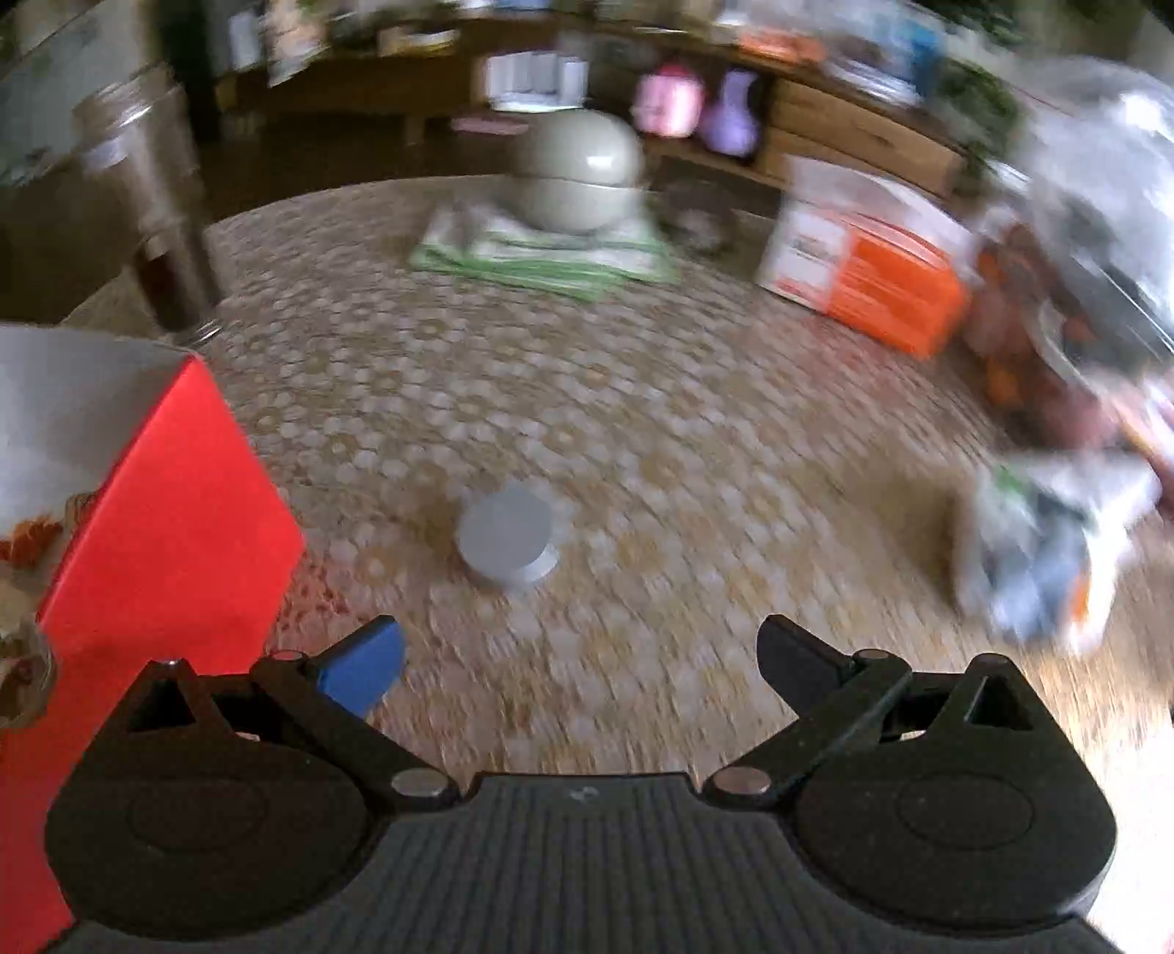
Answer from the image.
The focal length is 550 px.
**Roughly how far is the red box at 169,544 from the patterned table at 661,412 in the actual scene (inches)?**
8.9 inches

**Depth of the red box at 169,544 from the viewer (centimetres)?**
12.5 centimetres

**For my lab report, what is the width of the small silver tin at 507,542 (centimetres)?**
4.1 centimetres

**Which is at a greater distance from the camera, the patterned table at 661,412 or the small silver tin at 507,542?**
the patterned table

